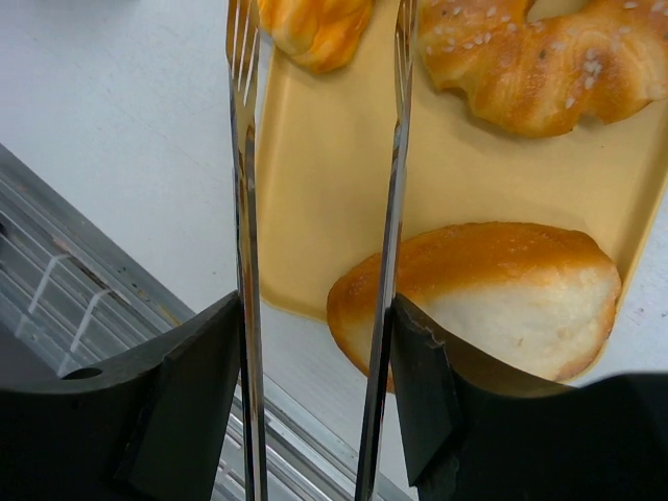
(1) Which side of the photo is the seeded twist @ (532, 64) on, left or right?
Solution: right
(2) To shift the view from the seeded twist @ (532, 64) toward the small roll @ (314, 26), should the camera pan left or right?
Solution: left
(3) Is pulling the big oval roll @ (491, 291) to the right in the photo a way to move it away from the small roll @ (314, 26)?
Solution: yes
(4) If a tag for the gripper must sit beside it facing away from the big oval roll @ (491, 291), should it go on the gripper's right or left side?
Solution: left
